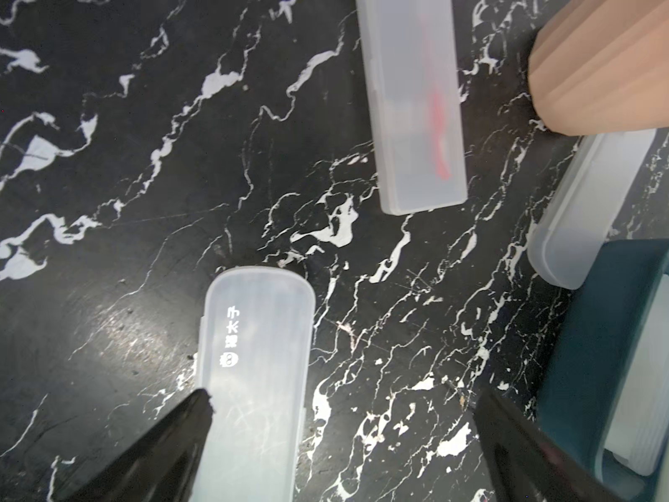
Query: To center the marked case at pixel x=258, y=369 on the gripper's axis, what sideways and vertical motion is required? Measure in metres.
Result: Left: 0.060m / down: 0.071m.
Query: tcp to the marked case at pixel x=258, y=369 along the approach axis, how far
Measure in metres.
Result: Around 0.074m.
